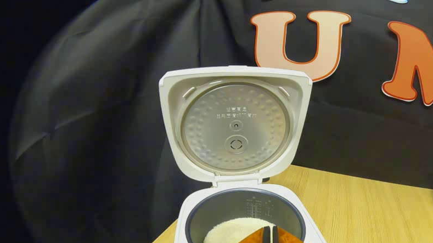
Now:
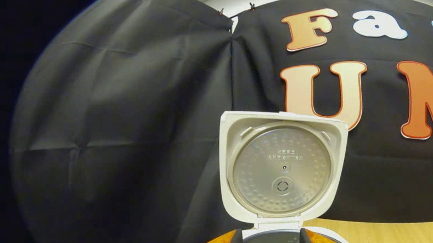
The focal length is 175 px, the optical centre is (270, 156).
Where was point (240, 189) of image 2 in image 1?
[191, 149]
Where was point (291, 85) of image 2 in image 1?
[261, 30]
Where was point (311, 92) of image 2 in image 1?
[284, 37]
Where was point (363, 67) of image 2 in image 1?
[347, 18]
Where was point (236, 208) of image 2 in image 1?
[191, 168]
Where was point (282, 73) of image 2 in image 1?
[253, 19]
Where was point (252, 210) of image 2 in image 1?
[208, 169]
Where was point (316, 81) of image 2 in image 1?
[290, 27]
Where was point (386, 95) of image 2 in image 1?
[369, 48]
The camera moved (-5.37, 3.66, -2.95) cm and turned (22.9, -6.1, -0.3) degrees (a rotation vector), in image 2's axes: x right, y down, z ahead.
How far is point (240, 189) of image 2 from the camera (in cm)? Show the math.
Same point in image 1: (191, 149)
Lens distortion: too large to triangulate
Estimated depth ≈ 33.0 cm
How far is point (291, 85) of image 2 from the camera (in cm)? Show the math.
Same point in image 1: (261, 30)
Lens distortion: too large to triangulate
Estimated depth ≈ 64.6 cm
